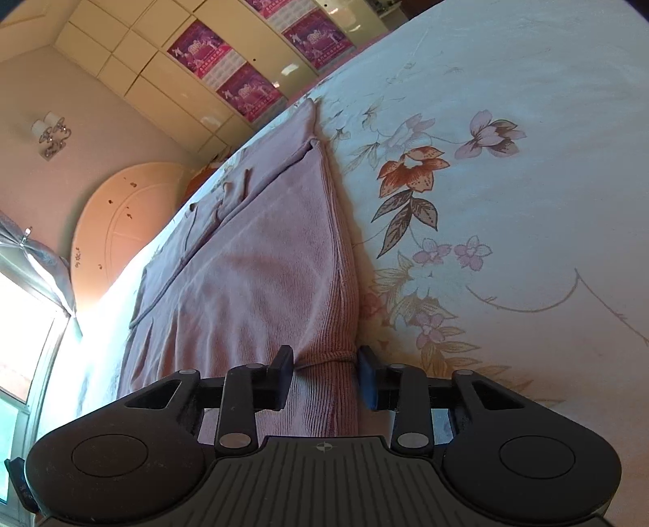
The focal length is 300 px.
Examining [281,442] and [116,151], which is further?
[116,151]

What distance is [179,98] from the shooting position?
208.6cm

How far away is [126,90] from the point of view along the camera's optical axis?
6.108 ft

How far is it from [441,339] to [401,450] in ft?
0.333

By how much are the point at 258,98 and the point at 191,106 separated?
2.031 feet

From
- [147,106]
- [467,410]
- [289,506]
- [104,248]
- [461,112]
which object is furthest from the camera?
[147,106]

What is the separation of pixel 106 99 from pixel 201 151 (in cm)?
111.6

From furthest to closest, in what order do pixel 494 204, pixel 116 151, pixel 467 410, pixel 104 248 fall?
pixel 116 151
pixel 104 248
pixel 494 204
pixel 467 410

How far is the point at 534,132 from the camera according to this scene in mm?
171

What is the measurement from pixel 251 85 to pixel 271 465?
277.9 centimetres

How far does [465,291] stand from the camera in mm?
155

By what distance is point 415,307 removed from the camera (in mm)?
170

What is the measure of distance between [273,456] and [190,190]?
2.185m

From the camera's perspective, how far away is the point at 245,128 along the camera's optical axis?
2.439 metres

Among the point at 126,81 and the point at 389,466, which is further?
the point at 126,81

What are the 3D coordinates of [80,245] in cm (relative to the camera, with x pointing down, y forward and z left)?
(-18.5, 120.9, 129.7)

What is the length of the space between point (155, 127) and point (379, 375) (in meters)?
2.972

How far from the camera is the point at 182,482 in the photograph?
42 mm

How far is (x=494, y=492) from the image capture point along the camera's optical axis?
38 mm

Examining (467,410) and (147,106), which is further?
(147,106)

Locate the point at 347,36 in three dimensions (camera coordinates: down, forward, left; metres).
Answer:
(-2.030, 1.911, -0.186)

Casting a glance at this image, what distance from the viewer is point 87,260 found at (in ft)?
4.004

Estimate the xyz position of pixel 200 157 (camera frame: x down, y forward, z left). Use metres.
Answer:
(-1.172, 2.546, 1.183)
